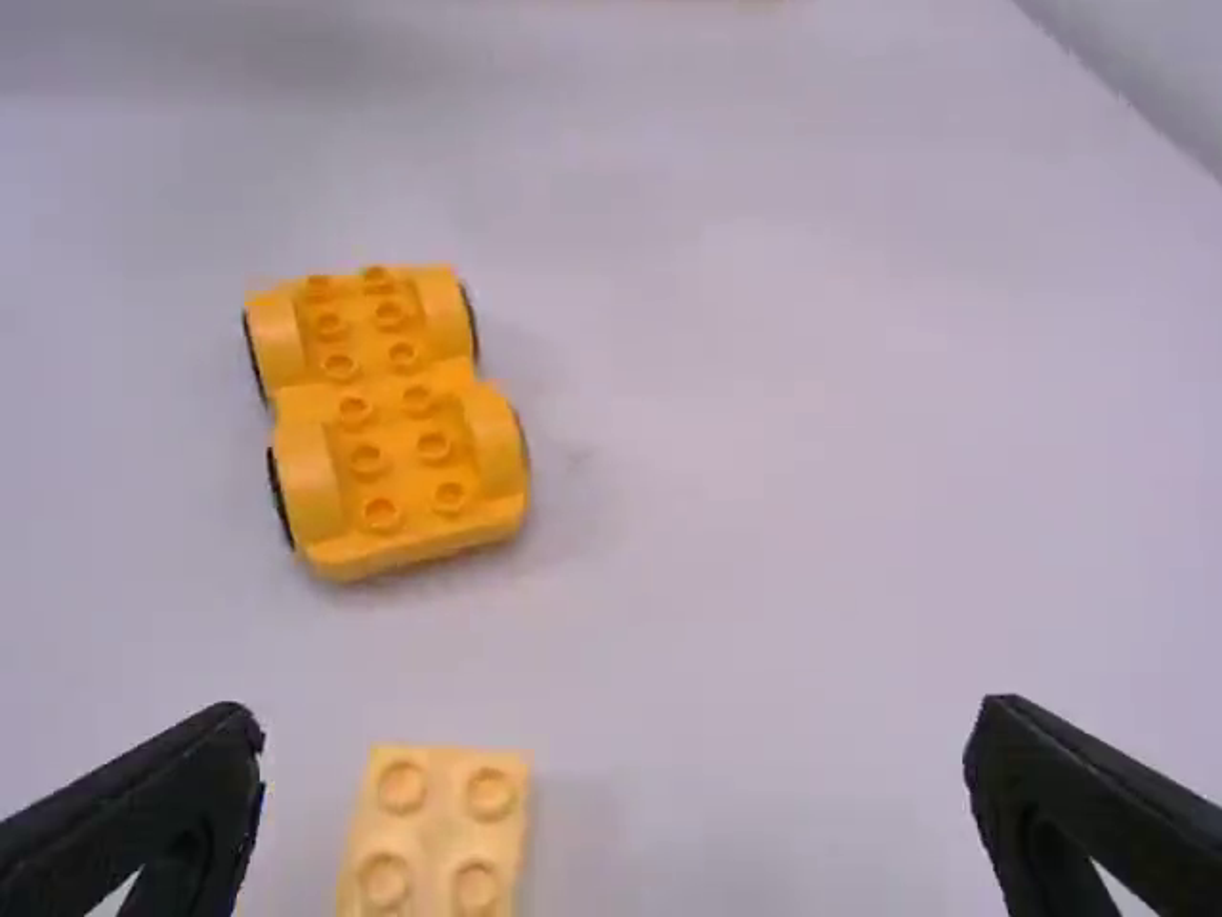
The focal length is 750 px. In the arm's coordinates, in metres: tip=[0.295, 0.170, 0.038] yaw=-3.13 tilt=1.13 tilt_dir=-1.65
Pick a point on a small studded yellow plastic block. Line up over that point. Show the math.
Small studded yellow plastic block: pixel (436, 843)
Going straight down, the gripper lands at: (554, 867)
Gap right in the image ≈ -0.024 m
Gap up in the image ≈ -0.001 m
Image right, in the arm's axes = (cos(yaw), sin(yaw)) = (cos(-3.13), sin(-3.13)) = (-1.000, -0.012)
Image up, in the arm's axes = (-sin(yaw), cos(yaw)) = (0.012, -1.000)
Move = gap right × image right + gap up × image up = -0.024 × (-1.000, -0.012) + (-0.001) × (0.012, -1.000) = (0.024, 0.001) m
New position = tip + move = (0.295, 0.170) + (0.024, 0.001) = (0.319, 0.171) m
Distance to move = √(0.024² + 0.001²) = 0.024 m
Already lined up (within 0.02 m)? 0.024 ≥ 0.02, so no
